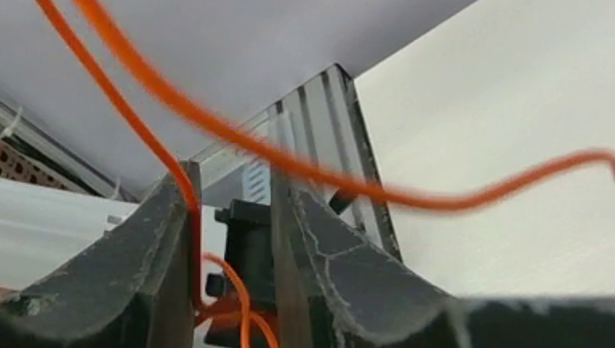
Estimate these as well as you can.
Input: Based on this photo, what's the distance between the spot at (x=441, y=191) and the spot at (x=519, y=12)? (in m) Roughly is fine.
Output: 0.17 m
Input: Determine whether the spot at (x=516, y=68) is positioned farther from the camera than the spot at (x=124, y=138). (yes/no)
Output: no
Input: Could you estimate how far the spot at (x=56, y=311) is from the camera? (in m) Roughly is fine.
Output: 0.07 m
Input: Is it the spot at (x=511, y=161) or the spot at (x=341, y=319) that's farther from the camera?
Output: the spot at (x=511, y=161)
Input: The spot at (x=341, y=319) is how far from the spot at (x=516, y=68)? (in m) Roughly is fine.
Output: 0.53 m
